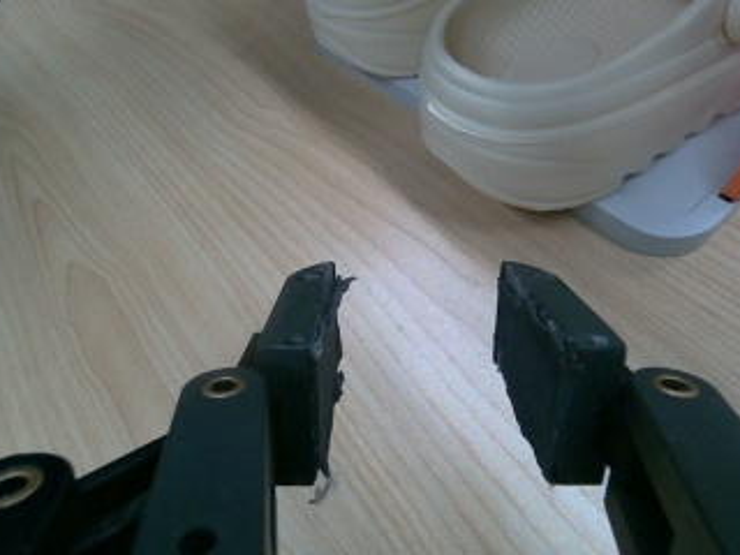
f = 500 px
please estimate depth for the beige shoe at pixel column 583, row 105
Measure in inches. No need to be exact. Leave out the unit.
6
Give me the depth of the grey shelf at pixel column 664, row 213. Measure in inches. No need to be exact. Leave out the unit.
7
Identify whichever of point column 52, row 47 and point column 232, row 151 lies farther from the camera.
point column 52, row 47
